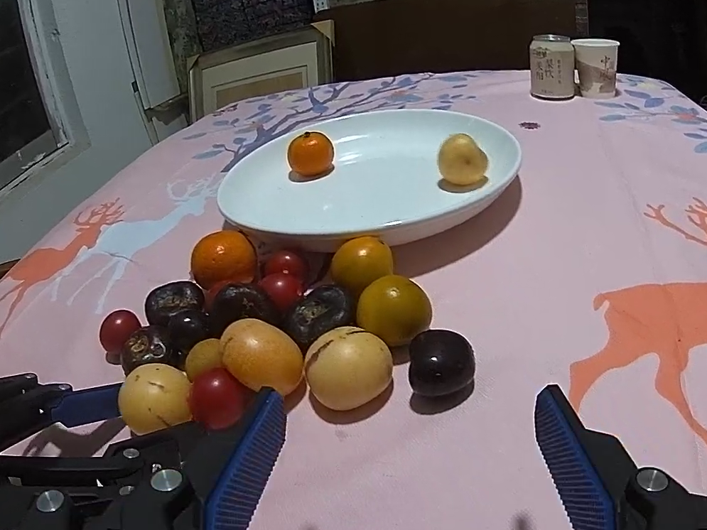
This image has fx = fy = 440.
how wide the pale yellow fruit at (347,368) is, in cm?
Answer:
4.0
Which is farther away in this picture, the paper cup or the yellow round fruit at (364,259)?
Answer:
paper cup
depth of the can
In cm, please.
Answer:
52.3
